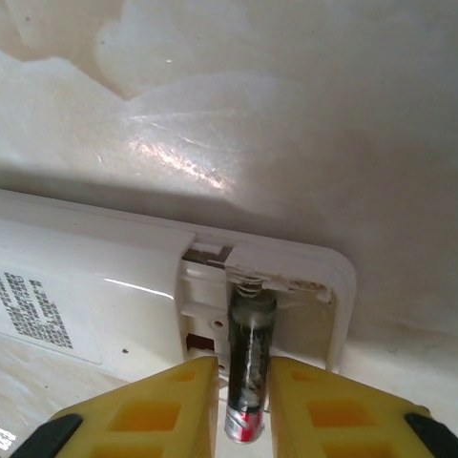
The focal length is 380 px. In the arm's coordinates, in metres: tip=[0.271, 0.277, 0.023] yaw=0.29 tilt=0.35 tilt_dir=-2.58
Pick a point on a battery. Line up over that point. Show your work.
Battery: pixel (249, 368)
Where the gripper would land: (244, 374)
Error right in the picture ≈ 0.002 m
Error up in the picture ≈ 0.007 m
Picture right, in the arm's axes = (cos(yaw), sin(yaw)) = (cos(0.29), sin(0.29)) = (0.958, 0.286)
Picture up, in the arm's axes = (-sin(yaw), cos(yaw)) = (-0.286, 0.958)
Move = error right · picture right + error up · picture up = 0.002 · (0.958, 0.286) + 0.007 · (-0.286, 0.958) = (0.000, 0.007) m
Target = tip + move = (0.271, 0.277) + (0.000, 0.007) = (0.271, 0.284) m
Length of the move = √(0.000² + 0.007²) = 0.007 m
Lined up before the move (within 0.02 m)? 0.007 < 0.02, so yes
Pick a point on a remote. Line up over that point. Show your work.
Remote: pixel (79, 286)
Where the gripper would land: (244, 374)
Error right in the picture ≈ -0.041 m
Error up in the picture ≈ 0.021 m
Picture right, in the arm's axes = (cos(yaw), sin(yaw)) = (cos(0.29), sin(0.29)) = (0.958, 0.286)
Picture up, in the arm's axes = (-sin(yaw), cos(yaw)) = (-0.286, 0.958)
Move = error right · picture right + error up · picture up = -0.041 · (0.958, 0.286) + 0.021 · (-0.286, 0.958) = (-0.045, 0.008) m
Target = tip + move = (0.271, 0.277) + (-0.045, 0.008) = (0.226, 0.285) m
Length of the move = √((-0.045)² + 0.008²) = 0.046 m
Lined up before the move (within 0.02 m)? 0.046 ≥ 0.02, so no
